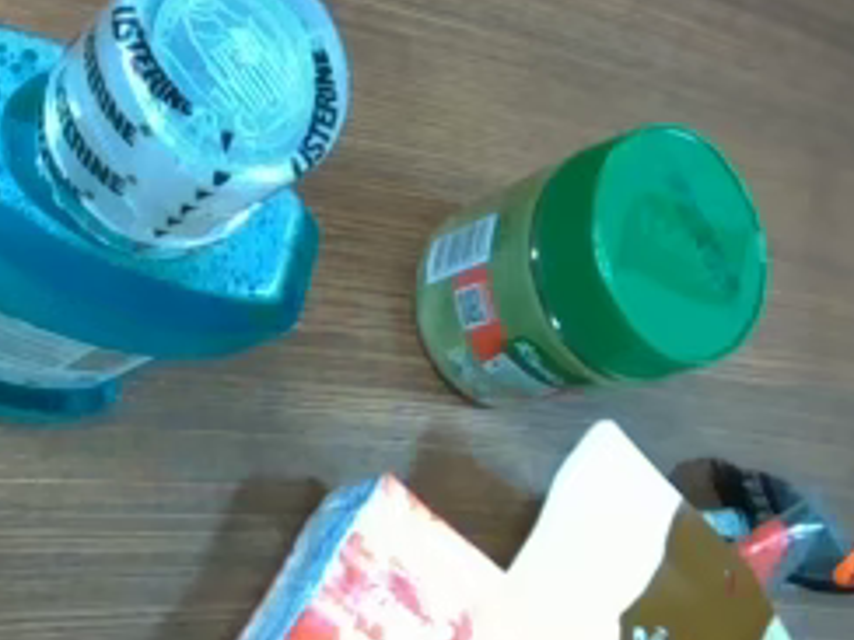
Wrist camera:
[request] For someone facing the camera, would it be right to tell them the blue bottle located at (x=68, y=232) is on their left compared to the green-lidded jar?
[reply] no
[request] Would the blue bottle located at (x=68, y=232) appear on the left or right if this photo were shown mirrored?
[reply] right
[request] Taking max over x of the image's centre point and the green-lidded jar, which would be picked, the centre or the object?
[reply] the object
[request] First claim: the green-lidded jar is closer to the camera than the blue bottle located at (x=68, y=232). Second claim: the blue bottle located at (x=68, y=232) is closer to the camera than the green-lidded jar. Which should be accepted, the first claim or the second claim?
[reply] the second claim
